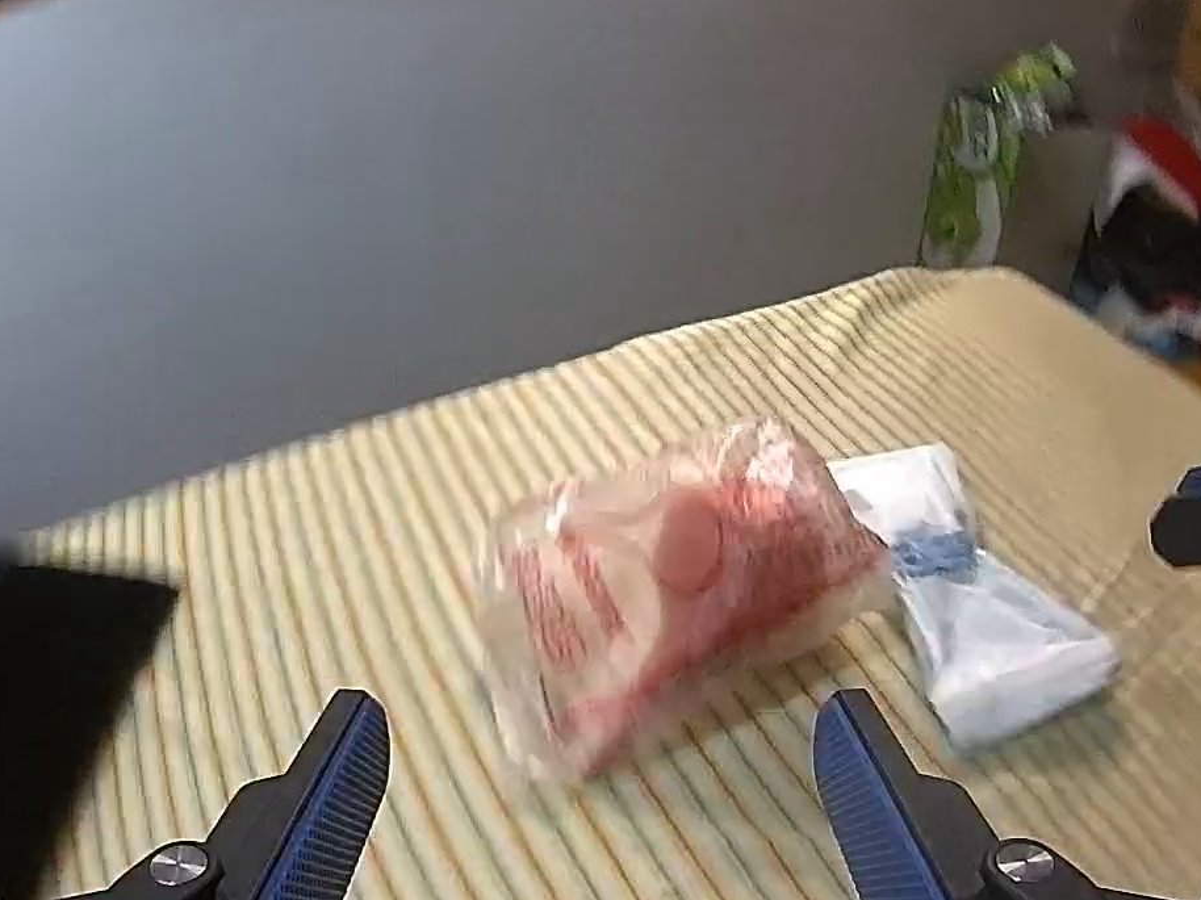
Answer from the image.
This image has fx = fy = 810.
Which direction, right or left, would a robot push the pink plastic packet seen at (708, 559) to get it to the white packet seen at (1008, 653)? right
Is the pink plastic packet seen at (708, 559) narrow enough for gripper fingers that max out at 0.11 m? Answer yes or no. yes
